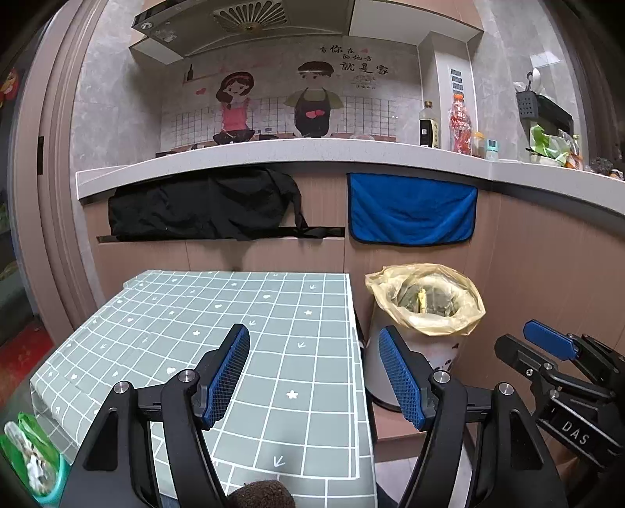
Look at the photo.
Based on this photo, what's the distance between the counter at pixel 273,156 and the white trash bin at pixel 378,378?
=> 57.5 centimetres
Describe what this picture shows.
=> Robot grippers with blue ridged pads reach into a kitchen with a grid-patterned table, a lined trash bin, and a black cloth and a blue towel hanging below a pale counter.
For this photo, is the yellow bag at pixel 461,324 or the surface at 206,174 closer to the camera?
=> the yellow bag at pixel 461,324
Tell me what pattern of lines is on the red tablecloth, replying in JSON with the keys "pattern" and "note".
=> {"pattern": "white grid", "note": "The tablecloth is grey-green, not red."}
How far from the camera would you say the blue towel at pixel 410,211 is?
=> 54.5 centimetres
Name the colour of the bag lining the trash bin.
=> The bag lining the bin is pale yellow.
